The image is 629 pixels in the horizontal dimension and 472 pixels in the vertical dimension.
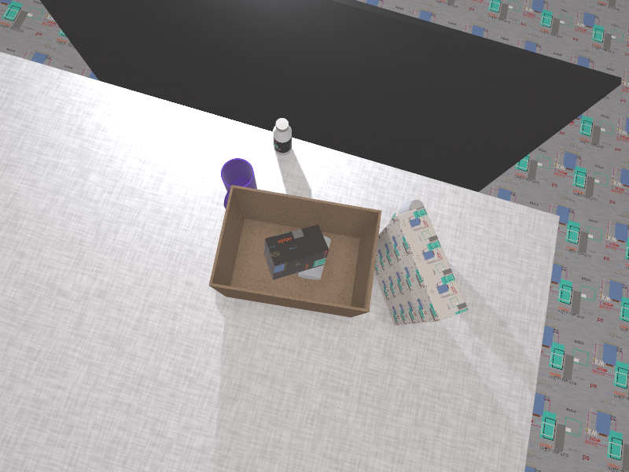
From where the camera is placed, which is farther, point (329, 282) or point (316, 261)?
point (329, 282)

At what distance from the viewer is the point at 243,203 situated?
88.5cm

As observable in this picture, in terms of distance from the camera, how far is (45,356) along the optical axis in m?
0.903

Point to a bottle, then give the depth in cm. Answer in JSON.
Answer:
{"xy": [282, 137], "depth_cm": 96.6}

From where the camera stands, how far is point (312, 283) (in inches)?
38.49

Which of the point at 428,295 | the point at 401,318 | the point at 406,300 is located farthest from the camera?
the point at 401,318

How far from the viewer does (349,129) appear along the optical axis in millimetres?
1543

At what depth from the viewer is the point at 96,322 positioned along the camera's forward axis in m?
0.928

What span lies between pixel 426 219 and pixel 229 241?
403mm

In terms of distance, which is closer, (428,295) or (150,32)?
(428,295)

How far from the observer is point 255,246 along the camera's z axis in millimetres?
990

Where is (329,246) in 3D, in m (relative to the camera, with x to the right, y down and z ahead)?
(0.038, 0.026, 1.002)

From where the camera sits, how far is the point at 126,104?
3.483ft

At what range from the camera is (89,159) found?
3.344ft

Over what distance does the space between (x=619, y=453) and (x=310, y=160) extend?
1.632m

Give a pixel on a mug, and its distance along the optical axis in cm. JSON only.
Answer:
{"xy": [237, 175], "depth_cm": 101.2}

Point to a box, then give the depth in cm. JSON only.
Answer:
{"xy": [296, 251], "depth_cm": 82.6}

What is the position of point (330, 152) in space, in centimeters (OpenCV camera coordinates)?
(4.2, -22.0, 106.6)

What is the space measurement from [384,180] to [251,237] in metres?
0.374

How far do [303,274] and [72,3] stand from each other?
1.171 m
